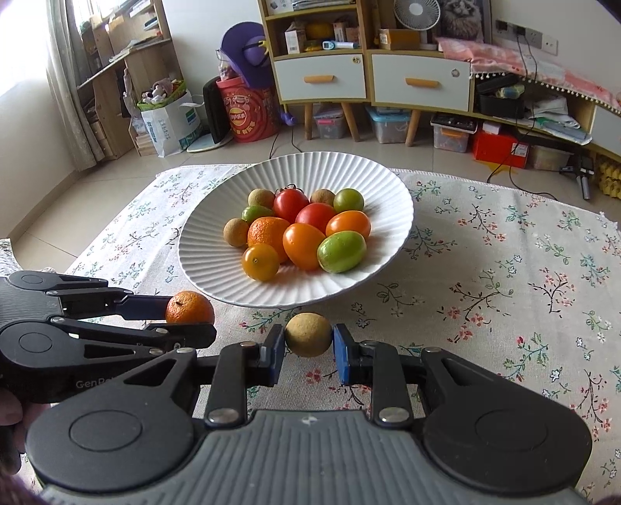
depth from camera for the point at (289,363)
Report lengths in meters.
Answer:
Roughly 0.194 m.
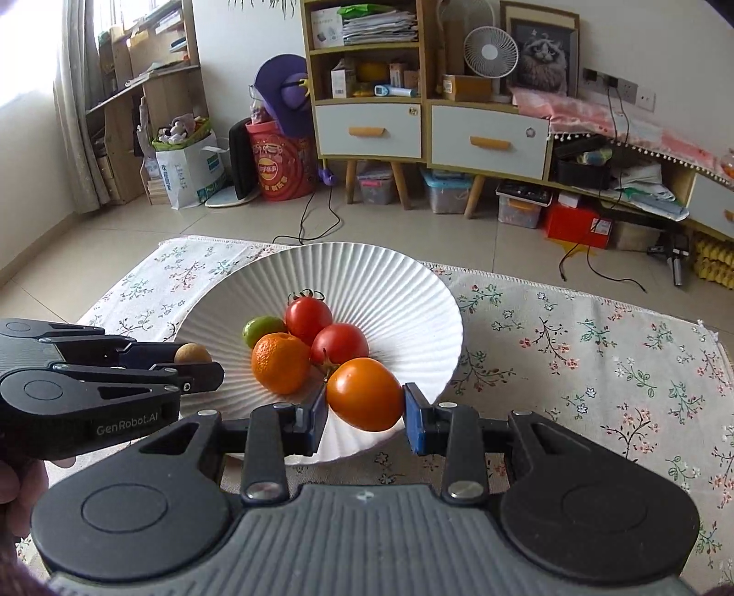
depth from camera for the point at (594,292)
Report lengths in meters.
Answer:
Roughly 0.787 m.
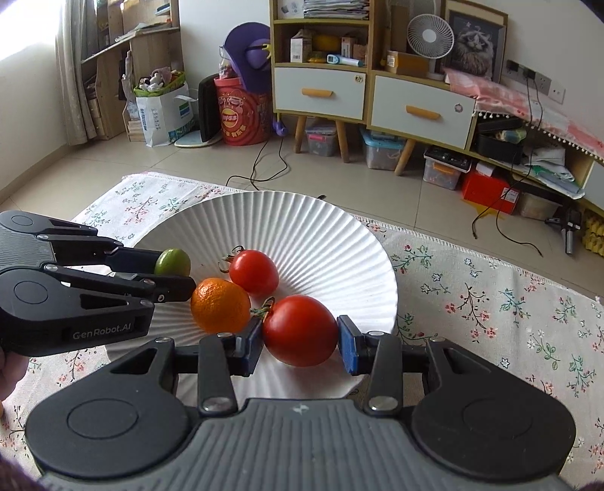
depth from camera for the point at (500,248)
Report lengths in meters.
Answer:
Roughly 0.745 m.
